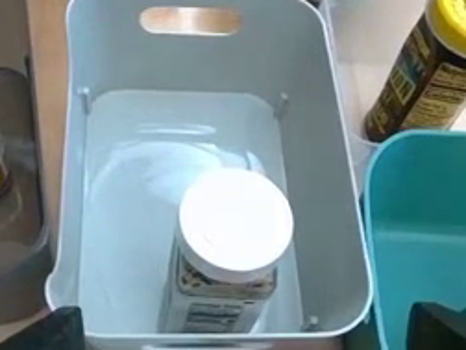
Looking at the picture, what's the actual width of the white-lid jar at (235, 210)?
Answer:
1.6 inches
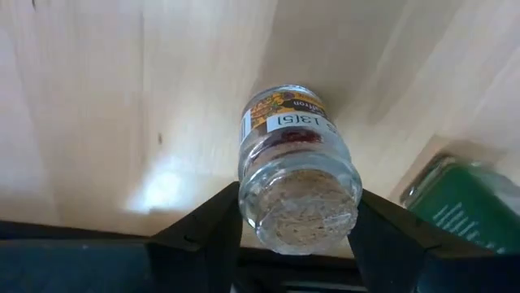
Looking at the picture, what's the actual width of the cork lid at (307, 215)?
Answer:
1.1 inches
